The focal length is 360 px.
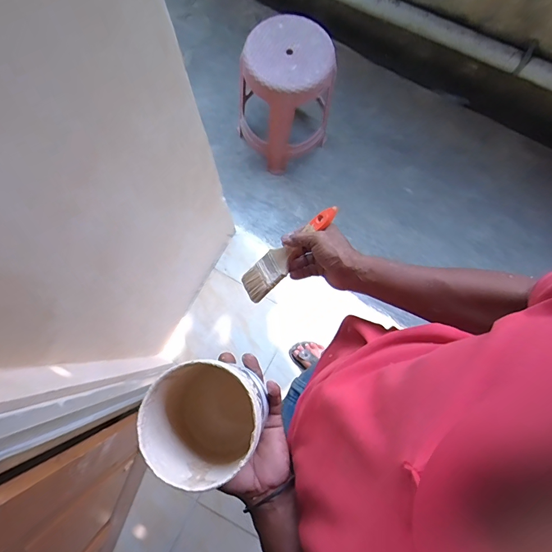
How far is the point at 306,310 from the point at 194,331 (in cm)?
46.1

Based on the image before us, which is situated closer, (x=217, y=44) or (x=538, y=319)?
(x=538, y=319)

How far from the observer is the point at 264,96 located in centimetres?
123.4

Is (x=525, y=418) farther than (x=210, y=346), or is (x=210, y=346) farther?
(x=210, y=346)

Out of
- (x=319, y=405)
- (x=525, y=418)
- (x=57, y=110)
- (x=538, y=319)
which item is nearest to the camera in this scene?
(x=525, y=418)

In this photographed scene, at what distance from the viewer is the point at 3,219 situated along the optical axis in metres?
0.494

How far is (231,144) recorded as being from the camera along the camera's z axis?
1610 mm

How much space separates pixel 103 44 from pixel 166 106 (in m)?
0.164

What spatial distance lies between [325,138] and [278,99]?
0.459 m

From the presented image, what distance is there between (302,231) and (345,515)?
0.400 m

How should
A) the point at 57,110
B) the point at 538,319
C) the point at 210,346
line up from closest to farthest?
the point at 538,319 < the point at 57,110 < the point at 210,346

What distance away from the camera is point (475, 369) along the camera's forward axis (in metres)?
0.259

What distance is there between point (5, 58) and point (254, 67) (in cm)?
90.3

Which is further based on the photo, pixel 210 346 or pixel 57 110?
pixel 210 346

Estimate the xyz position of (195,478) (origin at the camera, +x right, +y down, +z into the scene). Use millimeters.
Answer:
(-72, 182, 324)

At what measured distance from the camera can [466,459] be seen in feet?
0.719

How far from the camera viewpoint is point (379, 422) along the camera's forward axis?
0.991 ft

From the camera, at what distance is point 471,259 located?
1568 mm

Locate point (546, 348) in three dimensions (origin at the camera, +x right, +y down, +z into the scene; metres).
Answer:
(0.176, 0.047, 0.239)

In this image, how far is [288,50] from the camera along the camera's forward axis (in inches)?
47.60

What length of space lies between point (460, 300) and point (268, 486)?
0.328 meters

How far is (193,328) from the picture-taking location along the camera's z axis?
1460 mm

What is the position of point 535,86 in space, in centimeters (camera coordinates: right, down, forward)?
(109.6, -80.0, 155.0)
